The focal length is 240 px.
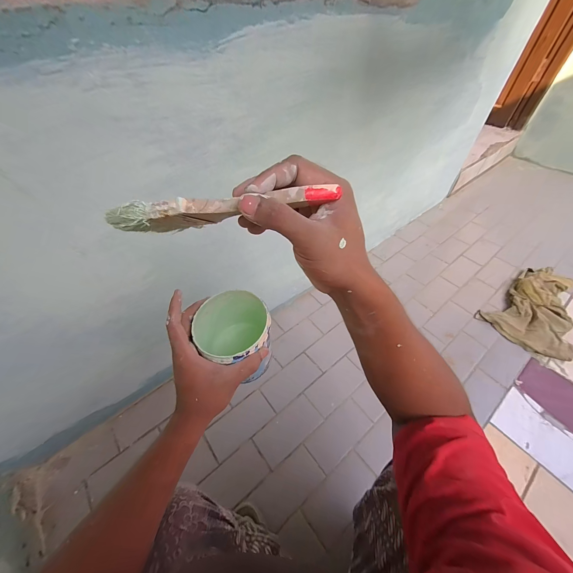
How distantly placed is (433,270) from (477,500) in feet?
3.553

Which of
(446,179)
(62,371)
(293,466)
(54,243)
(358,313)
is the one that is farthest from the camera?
(446,179)

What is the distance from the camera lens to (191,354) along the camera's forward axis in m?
0.304

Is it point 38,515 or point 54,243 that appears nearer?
point 54,243

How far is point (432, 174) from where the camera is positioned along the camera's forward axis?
1.109 meters

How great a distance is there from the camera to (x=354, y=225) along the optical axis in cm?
20.3

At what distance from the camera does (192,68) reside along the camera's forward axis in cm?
37.8

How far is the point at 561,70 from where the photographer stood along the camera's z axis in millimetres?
1390

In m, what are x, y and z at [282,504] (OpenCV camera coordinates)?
(-0.010, 0.550, 0.617)

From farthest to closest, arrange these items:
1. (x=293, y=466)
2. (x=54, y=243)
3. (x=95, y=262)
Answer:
(x=293, y=466) → (x=95, y=262) → (x=54, y=243)

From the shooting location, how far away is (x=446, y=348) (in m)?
0.880

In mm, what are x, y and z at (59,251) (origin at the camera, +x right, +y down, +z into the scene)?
(-396, -61, 427)

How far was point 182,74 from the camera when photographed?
37.5cm

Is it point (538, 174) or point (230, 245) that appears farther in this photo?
point (538, 174)

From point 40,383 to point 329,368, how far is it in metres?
0.757

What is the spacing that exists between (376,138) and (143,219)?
0.758m

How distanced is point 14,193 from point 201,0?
0.379m

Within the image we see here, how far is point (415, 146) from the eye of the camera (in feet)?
2.911

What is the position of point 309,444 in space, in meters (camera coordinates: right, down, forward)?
(0.066, 0.455, 0.706)

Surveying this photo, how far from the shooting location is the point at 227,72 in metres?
0.406

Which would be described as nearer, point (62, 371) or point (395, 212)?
point (62, 371)

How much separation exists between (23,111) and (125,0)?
0.183 meters

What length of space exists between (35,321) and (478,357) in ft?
4.014
